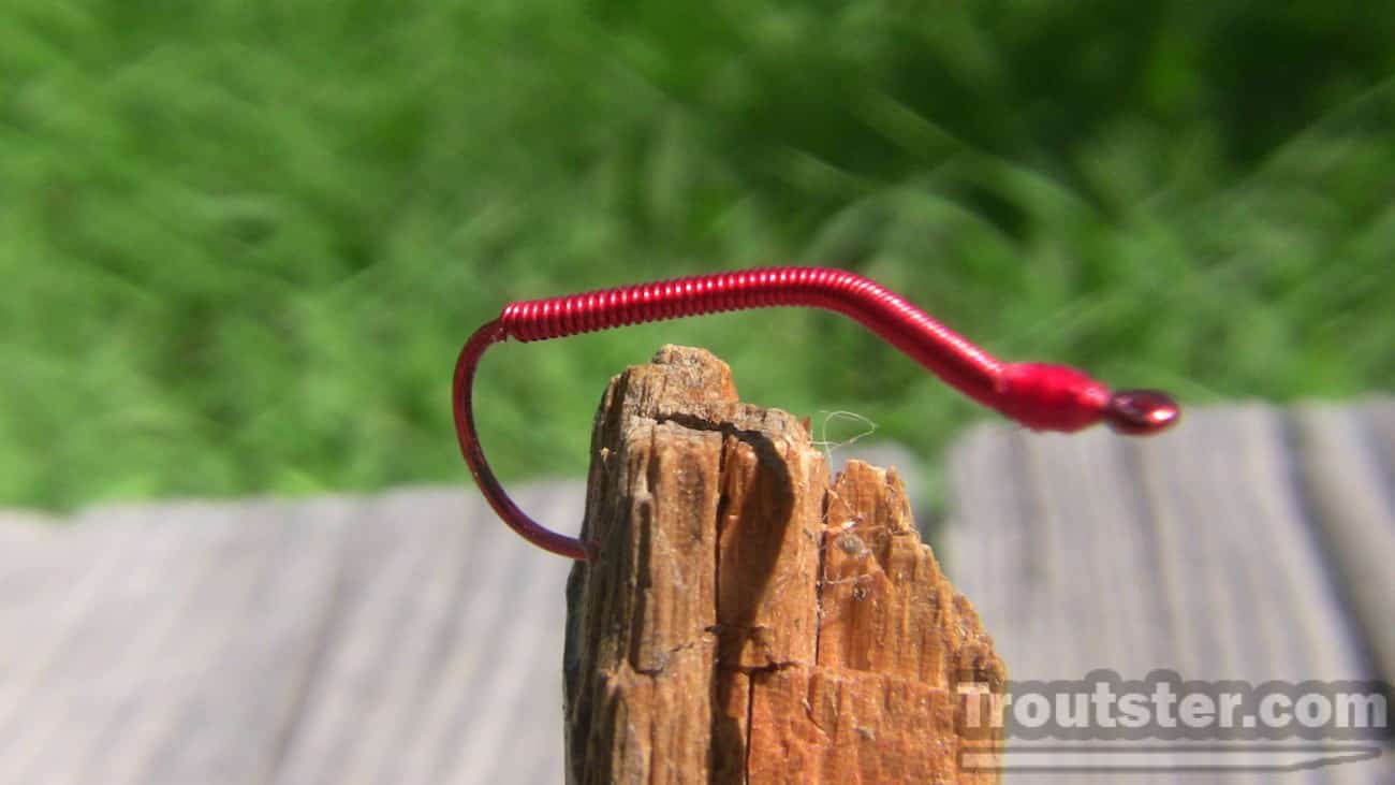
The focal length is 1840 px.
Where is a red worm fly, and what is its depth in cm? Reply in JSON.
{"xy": [798, 289], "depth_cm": 5.0}
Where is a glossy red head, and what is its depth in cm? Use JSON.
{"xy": [1078, 401], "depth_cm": 4.4}
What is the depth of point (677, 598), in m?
0.045
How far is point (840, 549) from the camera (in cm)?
4.8
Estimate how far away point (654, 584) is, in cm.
4.4
